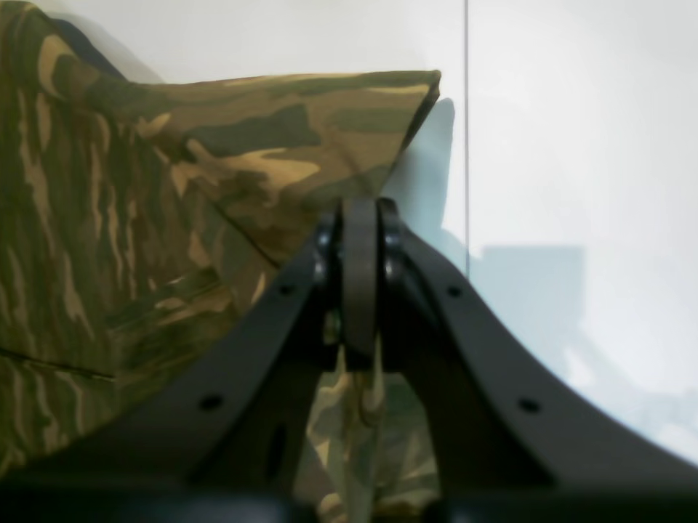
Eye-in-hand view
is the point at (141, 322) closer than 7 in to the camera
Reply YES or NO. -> NO
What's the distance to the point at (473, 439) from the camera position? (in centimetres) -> The camera is 6 cm from the point at (473, 439).
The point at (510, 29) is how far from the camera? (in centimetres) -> It's roughly 16 cm from the lens.
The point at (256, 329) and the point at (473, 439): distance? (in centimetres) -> Approximately 4 cm.
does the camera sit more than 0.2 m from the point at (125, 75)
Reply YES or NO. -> YES
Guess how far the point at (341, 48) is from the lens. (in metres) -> 0.19 m from the camera.
